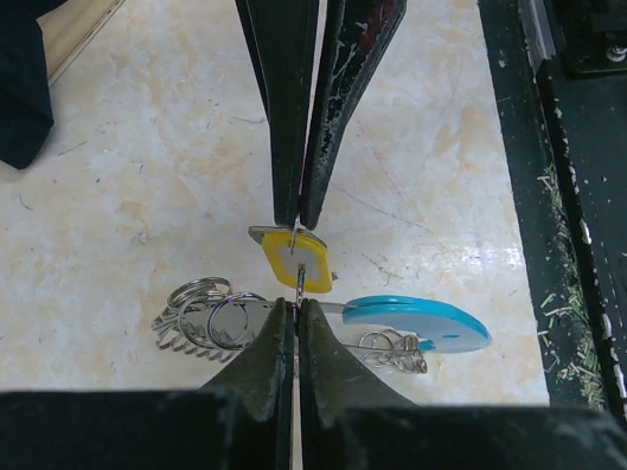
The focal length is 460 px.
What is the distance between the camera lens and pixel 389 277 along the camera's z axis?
0.312 metres

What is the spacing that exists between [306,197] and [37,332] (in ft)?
0.895

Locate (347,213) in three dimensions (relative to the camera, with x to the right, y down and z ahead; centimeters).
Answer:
(2.4, -1.5, 33.0)

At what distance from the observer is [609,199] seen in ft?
1.058

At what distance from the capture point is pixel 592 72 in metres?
0.353

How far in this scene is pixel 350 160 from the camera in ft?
1.131

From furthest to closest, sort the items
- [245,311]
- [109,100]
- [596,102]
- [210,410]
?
[109,100]
[596,102]
[245,311]
[210,410]

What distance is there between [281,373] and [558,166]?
327 millimetres

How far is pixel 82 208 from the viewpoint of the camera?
0.339 metres

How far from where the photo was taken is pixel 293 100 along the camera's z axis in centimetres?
10.8

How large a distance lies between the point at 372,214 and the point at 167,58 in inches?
8.62

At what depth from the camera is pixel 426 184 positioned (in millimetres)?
336

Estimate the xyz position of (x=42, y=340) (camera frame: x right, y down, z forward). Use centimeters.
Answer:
(-18.5, 7.2, 30.5)

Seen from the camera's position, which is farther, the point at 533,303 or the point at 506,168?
the point at 506,168

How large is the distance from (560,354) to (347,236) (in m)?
0.159

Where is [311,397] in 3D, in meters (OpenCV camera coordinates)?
(0.000, 0.027, 0.076)

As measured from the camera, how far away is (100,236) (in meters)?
0.331

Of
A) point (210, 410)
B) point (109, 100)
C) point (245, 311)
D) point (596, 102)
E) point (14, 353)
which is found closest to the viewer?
point (210, 410)

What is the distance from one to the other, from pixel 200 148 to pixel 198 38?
0.108 metres

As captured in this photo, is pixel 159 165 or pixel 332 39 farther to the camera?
pixel 159 165

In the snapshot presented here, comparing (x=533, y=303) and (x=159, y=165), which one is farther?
(x=159, y=165)

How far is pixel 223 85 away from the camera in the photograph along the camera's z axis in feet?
1.228

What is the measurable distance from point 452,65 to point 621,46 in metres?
0.121
